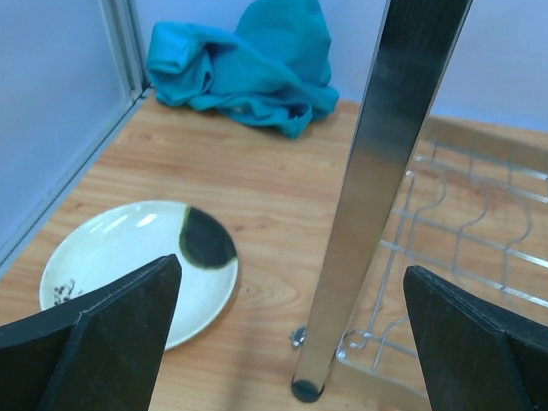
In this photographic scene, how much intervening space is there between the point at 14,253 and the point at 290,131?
30.5 cm

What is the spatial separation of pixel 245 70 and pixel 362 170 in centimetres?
35.5

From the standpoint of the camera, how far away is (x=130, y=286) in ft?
0.36

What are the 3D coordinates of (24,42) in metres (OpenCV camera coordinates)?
(-0.241, -0.157, 0.391)

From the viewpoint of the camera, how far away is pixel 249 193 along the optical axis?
1.347 feet

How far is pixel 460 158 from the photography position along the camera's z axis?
1.540ft

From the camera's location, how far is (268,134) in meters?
0.49

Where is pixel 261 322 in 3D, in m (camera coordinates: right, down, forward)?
(-0.010, 0.093, 0.306)

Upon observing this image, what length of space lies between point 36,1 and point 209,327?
361mm

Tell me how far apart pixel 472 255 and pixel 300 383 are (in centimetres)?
21.4

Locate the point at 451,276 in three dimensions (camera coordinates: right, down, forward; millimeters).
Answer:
(161, 64, 343)

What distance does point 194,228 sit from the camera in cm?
36.1

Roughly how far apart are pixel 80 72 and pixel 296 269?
14.06 inches

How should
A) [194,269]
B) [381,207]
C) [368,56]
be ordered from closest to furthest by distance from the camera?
[381,207] → [194,269] → [368,56]

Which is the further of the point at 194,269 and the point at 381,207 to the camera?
the point at 194,269

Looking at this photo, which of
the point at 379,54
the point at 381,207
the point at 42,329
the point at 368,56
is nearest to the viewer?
the point at 42,329

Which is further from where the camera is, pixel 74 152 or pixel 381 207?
pixel 74 152

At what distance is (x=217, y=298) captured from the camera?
306 millimetres

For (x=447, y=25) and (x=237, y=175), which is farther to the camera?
(x=237, y=175)

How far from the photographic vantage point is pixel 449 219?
0.39 metres

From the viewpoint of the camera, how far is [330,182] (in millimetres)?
429

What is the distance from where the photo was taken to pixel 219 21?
20.44 inches

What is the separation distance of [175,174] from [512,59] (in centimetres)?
43.8
